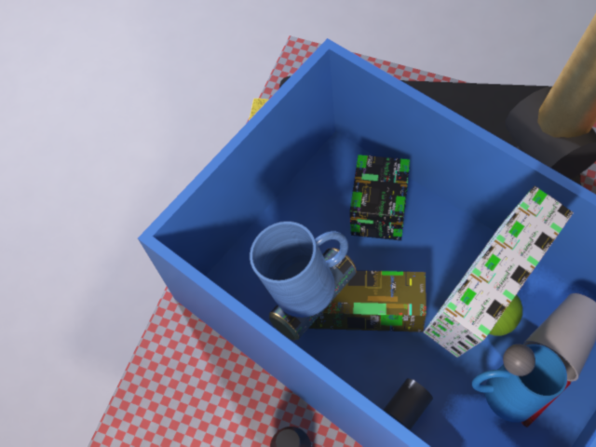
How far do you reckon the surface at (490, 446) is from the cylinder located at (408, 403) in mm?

130

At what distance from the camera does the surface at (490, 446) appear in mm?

1105

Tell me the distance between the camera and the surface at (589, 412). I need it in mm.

1115

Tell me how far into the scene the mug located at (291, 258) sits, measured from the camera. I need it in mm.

1089

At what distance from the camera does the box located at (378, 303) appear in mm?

1135

